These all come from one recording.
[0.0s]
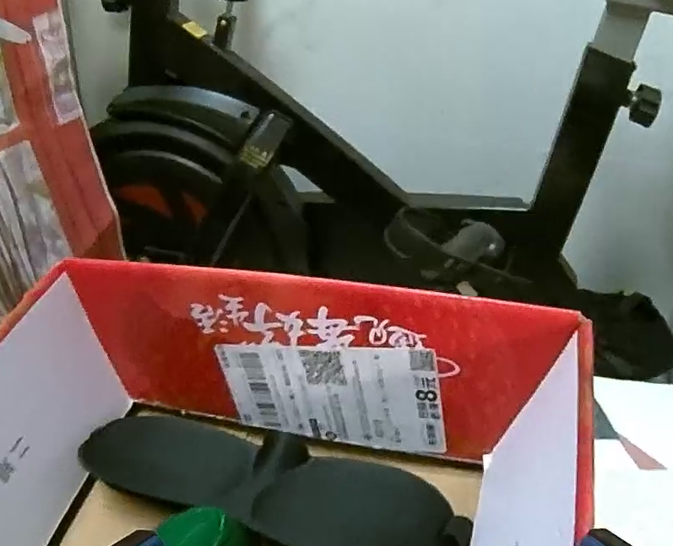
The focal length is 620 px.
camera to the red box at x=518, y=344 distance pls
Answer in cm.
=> 30.2
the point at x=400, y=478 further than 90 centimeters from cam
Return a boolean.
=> False
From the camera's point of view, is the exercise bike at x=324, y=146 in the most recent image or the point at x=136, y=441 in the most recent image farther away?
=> exercise bike at x=324, y=146 in the most recent image
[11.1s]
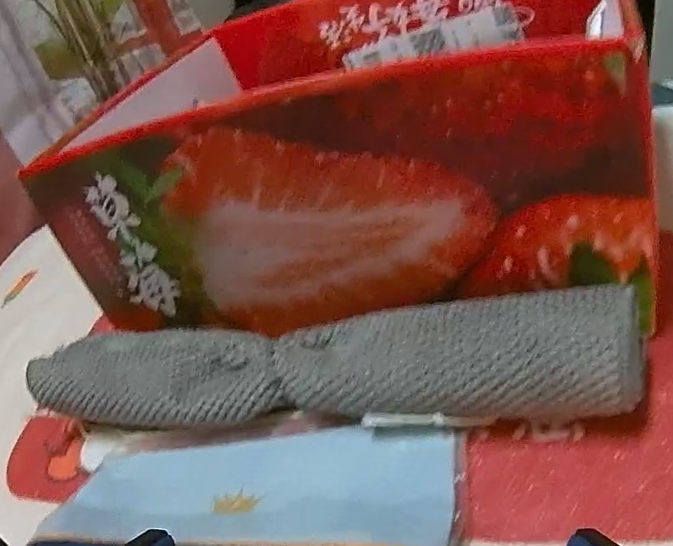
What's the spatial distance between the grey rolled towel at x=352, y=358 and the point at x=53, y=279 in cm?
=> 37.4
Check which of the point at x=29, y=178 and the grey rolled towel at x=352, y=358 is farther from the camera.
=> point at x=29, y=178
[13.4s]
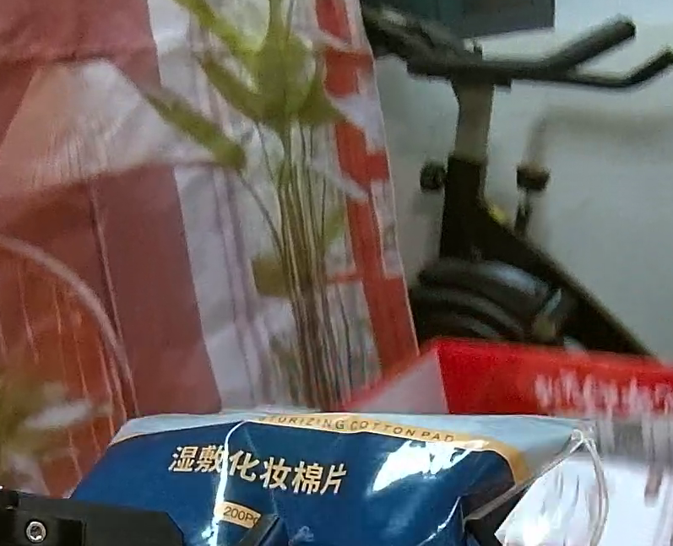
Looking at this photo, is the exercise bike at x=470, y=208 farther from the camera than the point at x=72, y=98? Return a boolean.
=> True
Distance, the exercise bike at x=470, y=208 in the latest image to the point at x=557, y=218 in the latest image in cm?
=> 30.0
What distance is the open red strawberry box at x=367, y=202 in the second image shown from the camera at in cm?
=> 25.0
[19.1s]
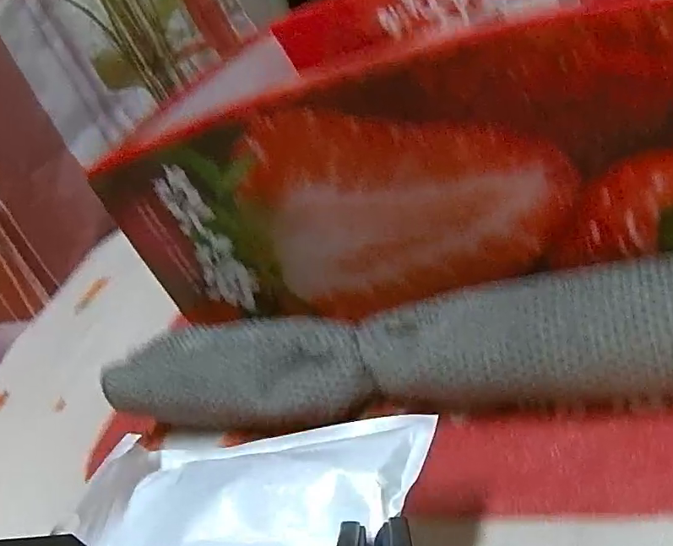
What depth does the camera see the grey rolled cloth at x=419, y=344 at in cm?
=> 24.4
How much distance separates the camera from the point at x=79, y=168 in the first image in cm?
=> 78.0
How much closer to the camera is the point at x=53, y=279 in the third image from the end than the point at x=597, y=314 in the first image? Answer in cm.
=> 58.6
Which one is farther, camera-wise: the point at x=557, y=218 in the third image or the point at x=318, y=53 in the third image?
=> point at x=557, y=218 in the third image
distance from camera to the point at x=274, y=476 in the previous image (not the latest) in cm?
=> 15.2
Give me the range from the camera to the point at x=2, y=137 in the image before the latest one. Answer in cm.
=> 51.1
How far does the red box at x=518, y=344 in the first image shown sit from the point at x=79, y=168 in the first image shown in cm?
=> 66.5
